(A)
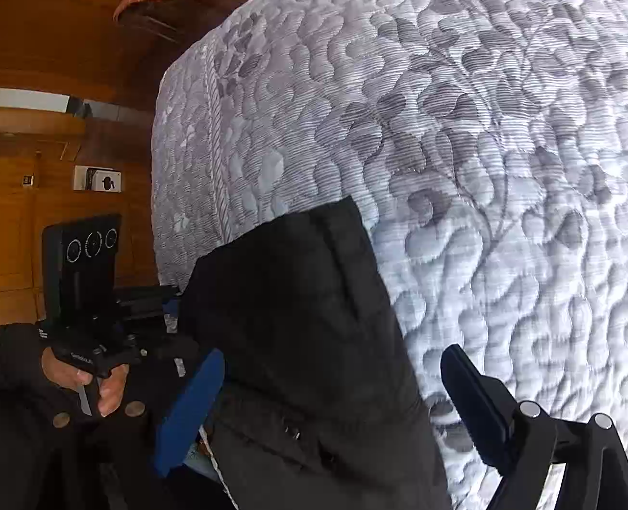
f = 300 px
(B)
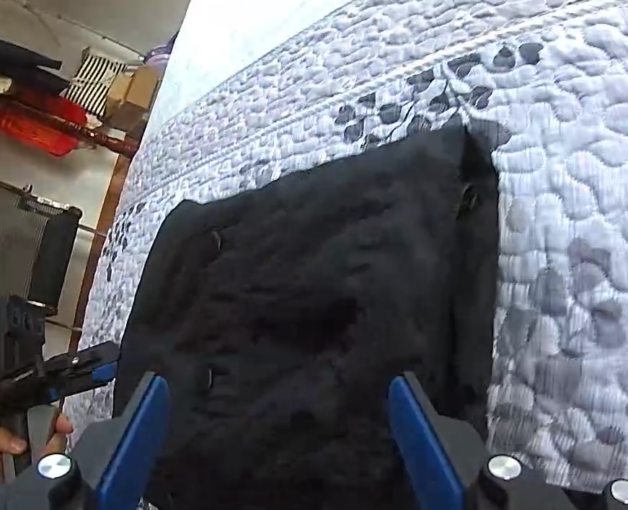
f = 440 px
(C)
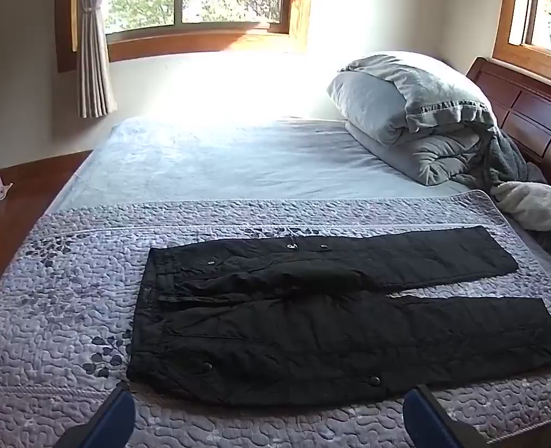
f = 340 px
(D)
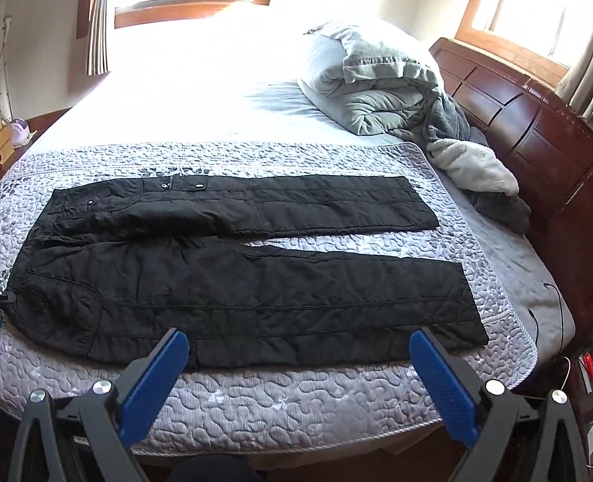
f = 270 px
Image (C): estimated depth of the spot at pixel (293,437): 395 mm
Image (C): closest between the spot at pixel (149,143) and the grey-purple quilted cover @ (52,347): The grey-purple quilted cover @ (52,347)
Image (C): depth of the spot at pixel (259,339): 514 mm
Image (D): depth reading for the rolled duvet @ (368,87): 906 mm
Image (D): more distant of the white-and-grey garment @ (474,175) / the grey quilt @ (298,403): The white-and-grey garment
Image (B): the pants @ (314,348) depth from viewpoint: 206 mm
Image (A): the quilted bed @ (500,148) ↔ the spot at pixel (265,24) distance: 231 mm
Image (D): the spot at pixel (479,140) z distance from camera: 884 mm
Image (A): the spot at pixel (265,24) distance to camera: 212 mm
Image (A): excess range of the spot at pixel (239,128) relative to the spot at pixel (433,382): 73 mm
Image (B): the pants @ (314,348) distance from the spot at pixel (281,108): 335 mm
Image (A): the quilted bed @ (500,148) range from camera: 134 mm
